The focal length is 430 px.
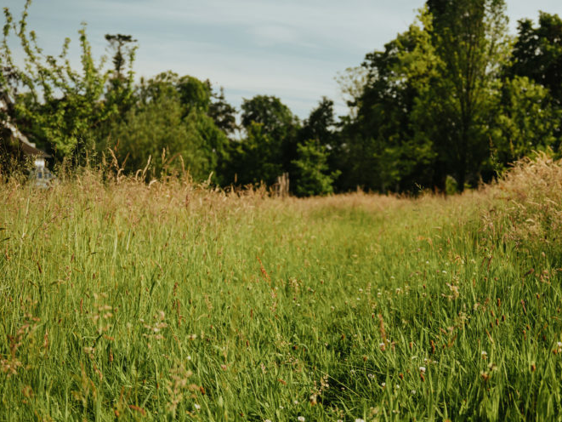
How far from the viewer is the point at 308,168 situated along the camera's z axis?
3385 cm

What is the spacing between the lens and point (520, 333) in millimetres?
2240

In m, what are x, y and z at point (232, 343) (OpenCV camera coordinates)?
(-0.28, 0.81, 2.69)

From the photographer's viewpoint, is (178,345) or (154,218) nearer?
(178,345)

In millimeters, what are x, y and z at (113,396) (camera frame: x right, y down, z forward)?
(-858, 977, 2392)

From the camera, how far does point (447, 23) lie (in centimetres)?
1551

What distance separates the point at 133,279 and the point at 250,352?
1.41m

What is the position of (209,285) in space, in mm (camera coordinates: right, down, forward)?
(-629, 687, 4070)

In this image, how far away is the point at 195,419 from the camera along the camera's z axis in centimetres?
205

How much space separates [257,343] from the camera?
120 inches

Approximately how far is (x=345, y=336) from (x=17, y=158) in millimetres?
3836

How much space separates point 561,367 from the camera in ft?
5.82

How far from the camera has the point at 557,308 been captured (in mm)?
2343

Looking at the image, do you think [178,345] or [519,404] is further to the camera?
[178,345]

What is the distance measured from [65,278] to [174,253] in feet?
4.69

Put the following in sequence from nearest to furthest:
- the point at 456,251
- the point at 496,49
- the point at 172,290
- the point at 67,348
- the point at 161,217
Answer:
the point at 67,348, the point at 172,290, the point at 456,251, the point at 161,217, the point at 496,49

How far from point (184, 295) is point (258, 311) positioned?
2.13ft

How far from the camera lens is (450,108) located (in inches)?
660

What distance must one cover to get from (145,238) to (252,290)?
145 centimetres

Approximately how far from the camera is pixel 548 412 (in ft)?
4.98

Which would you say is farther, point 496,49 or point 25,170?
point 496,49

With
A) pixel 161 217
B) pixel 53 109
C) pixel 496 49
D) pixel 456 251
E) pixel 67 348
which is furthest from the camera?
pixel 53 109

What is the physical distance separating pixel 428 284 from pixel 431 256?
134 cm
